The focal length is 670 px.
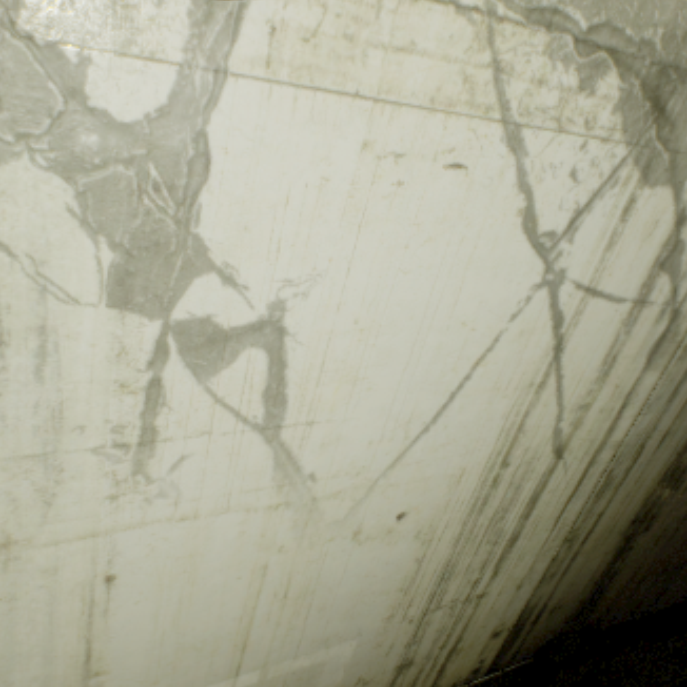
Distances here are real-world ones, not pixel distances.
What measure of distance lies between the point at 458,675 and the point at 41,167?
4513 mm

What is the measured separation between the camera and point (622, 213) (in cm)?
284

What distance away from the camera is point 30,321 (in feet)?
6.11

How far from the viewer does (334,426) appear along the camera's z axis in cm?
269

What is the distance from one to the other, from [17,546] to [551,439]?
2.58m

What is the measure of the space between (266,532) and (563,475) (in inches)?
74.7

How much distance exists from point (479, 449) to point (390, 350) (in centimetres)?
97

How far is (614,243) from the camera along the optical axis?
9.58 ft

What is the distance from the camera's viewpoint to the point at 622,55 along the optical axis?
239 cm

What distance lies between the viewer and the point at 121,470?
2.29 meters

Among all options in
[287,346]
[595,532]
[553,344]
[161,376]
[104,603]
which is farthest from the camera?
[595,532]

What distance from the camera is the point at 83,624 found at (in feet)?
8.53

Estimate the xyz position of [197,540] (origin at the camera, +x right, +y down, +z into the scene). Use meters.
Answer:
(-0.59, 0.80, 2.66)

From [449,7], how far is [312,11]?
1.41 ft

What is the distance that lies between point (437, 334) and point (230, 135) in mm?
1186

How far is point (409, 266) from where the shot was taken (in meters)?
2.43

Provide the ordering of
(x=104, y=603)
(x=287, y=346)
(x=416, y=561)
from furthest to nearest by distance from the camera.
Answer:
(x=416, y=561), (x=104, y=603), (x=287, y=346)

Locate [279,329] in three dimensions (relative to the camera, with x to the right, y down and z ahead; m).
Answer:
(-0.22, -0.04, 2.30)

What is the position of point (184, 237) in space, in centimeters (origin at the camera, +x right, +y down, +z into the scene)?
(-46, -30, 196)

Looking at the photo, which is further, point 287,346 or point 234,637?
point 234,637

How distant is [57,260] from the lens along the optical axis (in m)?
1.81
